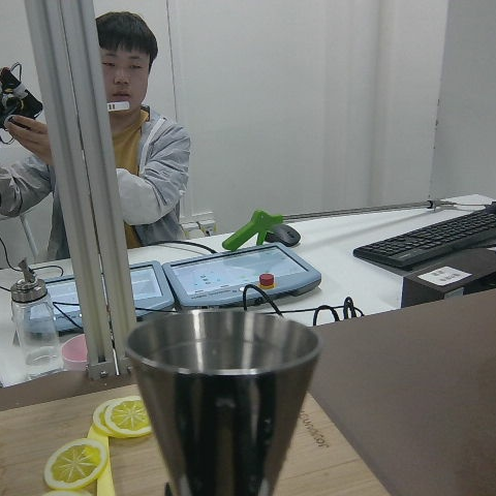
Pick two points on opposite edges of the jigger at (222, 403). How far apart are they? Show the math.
Physical span ≈ 4.9 cm
Edges: (145, 403), (302, 403)
Apparent span = 302 - 145 = 157 px
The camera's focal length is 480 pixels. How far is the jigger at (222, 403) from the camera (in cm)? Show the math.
Depth = focal length × physical span / apparent span = 480 × 4.9 / 157 = 15.0 cm
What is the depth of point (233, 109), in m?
2.481
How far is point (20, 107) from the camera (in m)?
1.114
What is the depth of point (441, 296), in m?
0.794
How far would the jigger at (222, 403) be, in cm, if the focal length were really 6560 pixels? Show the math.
Depth = focal length × physical span / apparent span = 6560 × 4.9 / 157 = 204.7 cm
